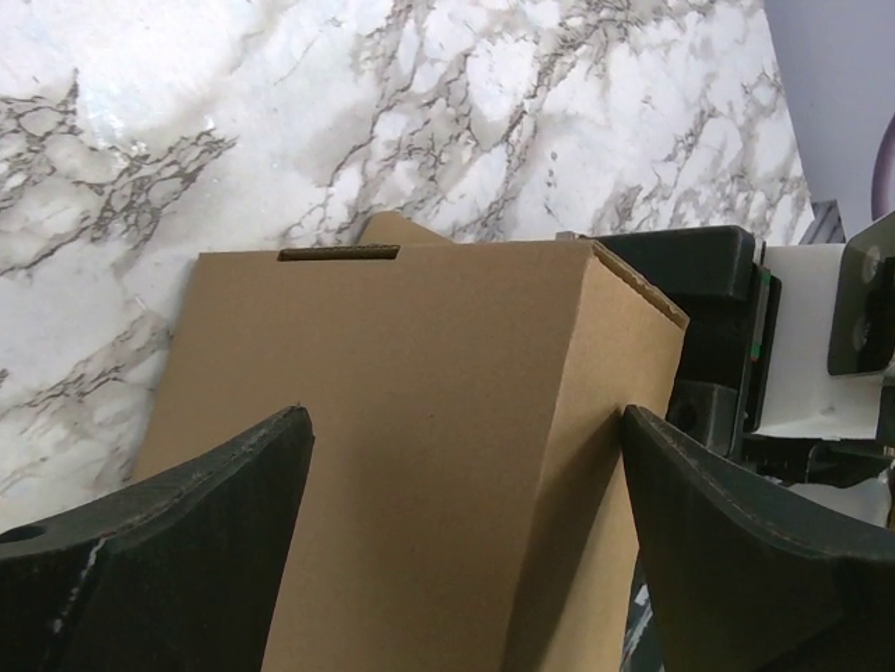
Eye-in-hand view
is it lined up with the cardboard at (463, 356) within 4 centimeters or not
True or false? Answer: True
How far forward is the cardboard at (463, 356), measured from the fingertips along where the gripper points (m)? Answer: Approximately 0.007 meters
